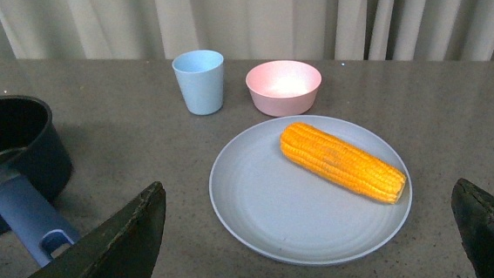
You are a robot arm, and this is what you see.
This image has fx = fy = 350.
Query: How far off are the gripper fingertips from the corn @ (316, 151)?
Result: 307 mm
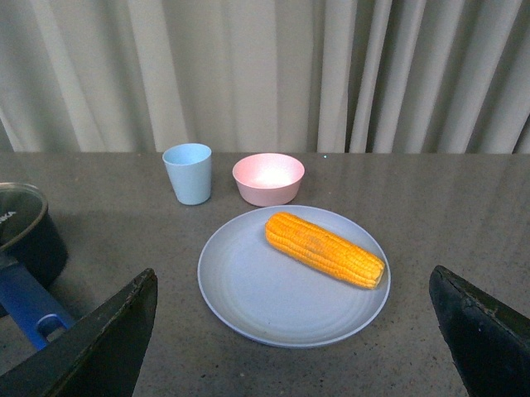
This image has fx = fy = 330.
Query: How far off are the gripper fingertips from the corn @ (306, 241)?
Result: 303 mm
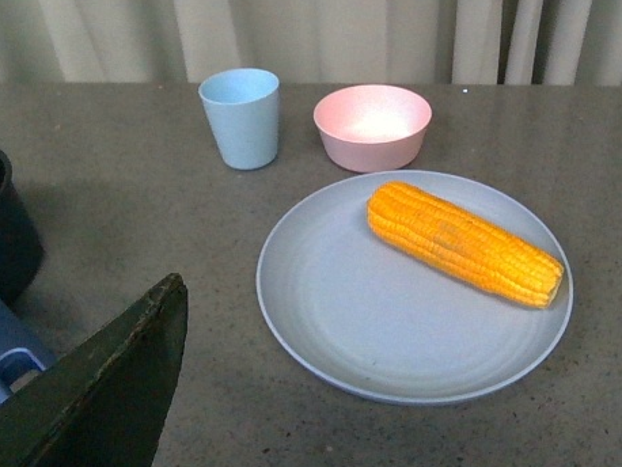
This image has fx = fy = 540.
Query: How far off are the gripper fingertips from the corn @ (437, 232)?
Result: 303 mm
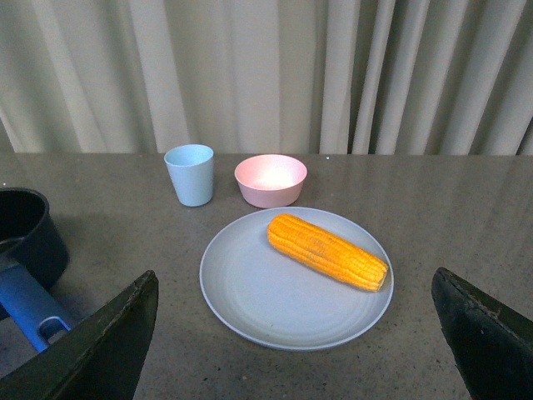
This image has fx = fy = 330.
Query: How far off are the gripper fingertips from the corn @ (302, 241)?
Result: 306 mm
